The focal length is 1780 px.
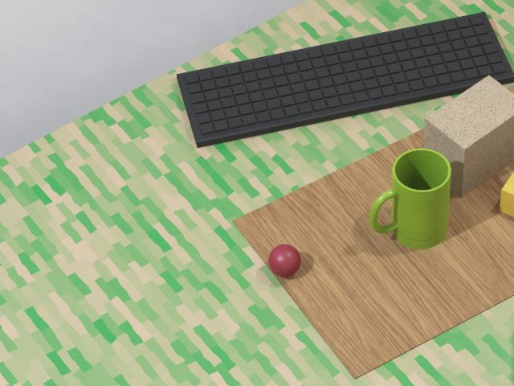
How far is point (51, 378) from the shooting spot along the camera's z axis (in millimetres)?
2089

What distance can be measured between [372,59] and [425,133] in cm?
19.8

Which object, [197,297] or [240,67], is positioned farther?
[240,67]

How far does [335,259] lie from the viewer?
7.163 feet

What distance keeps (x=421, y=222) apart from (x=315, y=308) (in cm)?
16.5

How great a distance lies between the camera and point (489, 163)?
2233mm

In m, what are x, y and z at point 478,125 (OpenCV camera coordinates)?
(0.273, -0.083, 2.193)

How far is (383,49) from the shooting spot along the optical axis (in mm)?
2396

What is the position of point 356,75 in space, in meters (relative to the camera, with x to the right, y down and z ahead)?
(0.132, -0.156, 2.366)

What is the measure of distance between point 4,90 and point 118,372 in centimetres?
49.8

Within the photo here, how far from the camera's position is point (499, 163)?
2.252 meters

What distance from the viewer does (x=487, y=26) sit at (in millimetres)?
2419

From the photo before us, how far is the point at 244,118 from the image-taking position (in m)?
2.325

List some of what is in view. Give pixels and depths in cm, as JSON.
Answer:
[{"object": "box", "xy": [474, 133], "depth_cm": 218.4}, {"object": "mug", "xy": [417, 199], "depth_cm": 211.7}]

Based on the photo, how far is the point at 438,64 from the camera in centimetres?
237.6

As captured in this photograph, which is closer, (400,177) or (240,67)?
(400,177)

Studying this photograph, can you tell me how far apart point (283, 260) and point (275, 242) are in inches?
2.68
